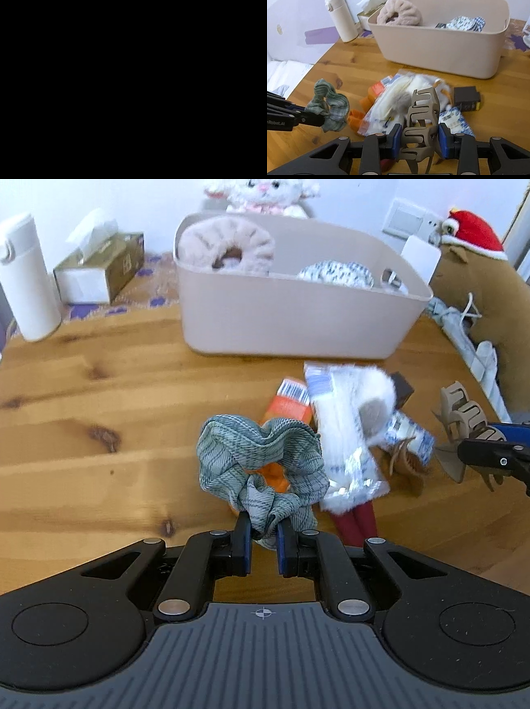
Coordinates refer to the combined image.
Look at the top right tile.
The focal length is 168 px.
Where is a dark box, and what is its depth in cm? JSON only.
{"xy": [467, 99], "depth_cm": 25.6}
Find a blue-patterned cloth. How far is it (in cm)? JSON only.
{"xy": [466, 23], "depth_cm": 31.7}
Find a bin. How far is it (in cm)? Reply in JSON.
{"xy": [444, 48], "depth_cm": 28.1}
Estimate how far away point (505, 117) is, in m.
0.25
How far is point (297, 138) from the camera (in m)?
0.28
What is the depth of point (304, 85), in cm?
41.6
